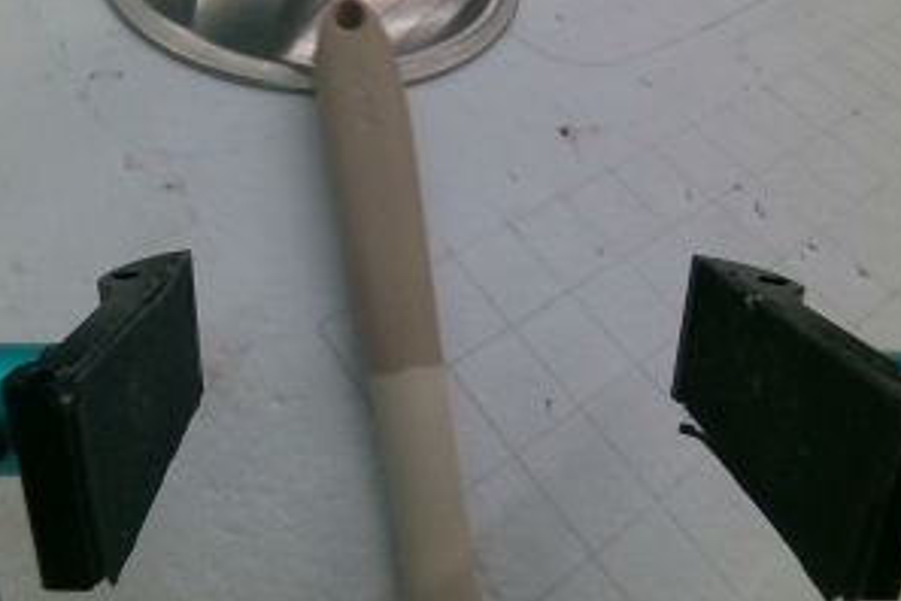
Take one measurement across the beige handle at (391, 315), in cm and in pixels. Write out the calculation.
Real size ~ 1.7 cm
Edges: (363, 320), (435, 308)
Size in pixels = sqrt((435 - 363)**2 + (320 - 308)**2) = 73 px
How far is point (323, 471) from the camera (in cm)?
13.3
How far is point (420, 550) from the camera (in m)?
0.12
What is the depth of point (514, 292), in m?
0.16
